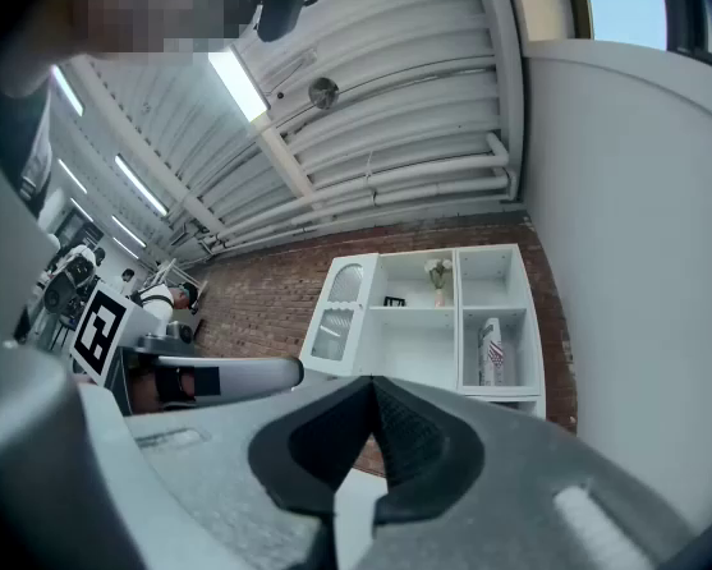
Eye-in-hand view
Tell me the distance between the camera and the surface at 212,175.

236cm

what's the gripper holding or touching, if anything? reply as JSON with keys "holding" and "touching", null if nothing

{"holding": null, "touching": null}

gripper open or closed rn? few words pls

Closed, or nearly so

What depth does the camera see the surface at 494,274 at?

94cm

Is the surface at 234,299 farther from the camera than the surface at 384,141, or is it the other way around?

The surface at 234,299

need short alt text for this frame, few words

Wrist view of white cabinet against brick wall

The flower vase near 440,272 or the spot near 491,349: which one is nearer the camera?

The spot near 491,349

